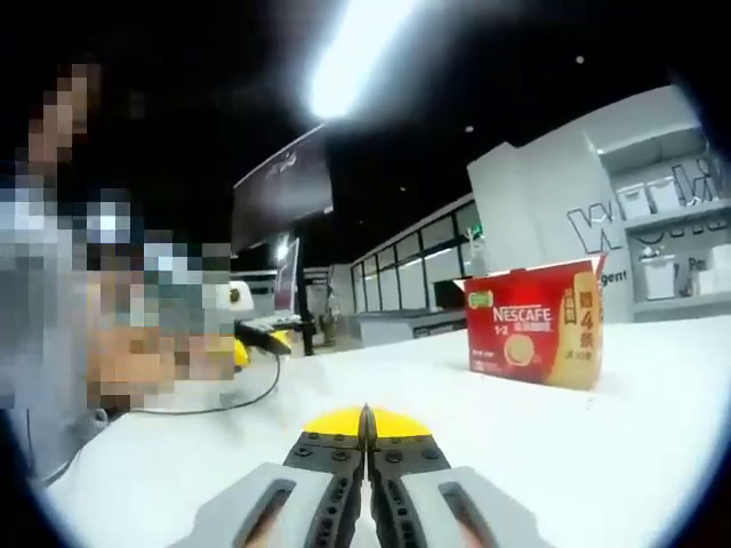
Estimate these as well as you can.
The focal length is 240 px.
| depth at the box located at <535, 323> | 27.6 cm |
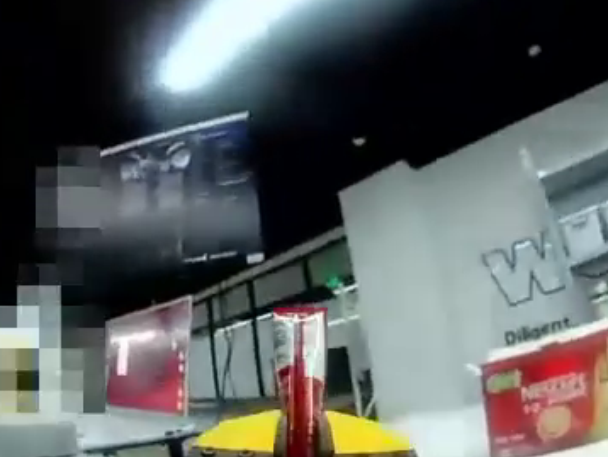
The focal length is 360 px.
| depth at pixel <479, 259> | 252.5 cm |
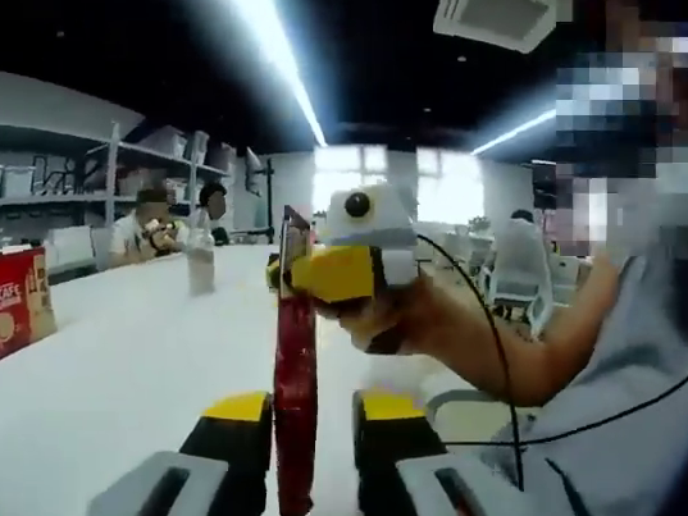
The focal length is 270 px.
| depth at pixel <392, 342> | 21.9 cm |
